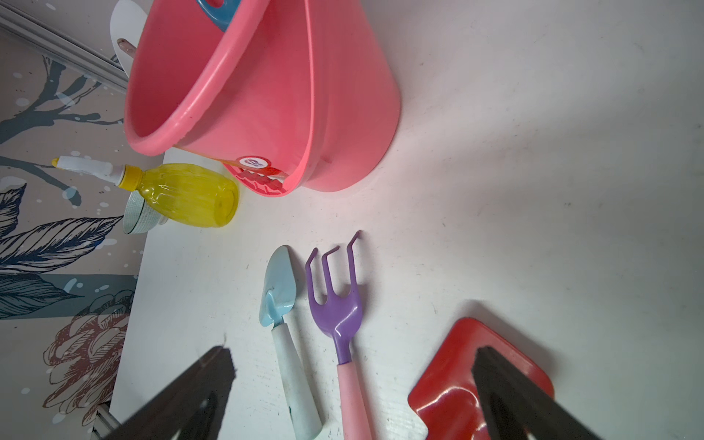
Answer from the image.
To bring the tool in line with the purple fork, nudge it left.
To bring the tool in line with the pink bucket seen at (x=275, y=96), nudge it left.
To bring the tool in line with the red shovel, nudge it right.
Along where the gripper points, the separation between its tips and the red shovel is 2 in.
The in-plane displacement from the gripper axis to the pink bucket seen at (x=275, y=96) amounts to 2 in left and 3 in up.
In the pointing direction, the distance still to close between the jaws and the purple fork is 4 in.
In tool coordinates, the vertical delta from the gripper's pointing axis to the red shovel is 4 in down.
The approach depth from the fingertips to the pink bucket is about 4 in.
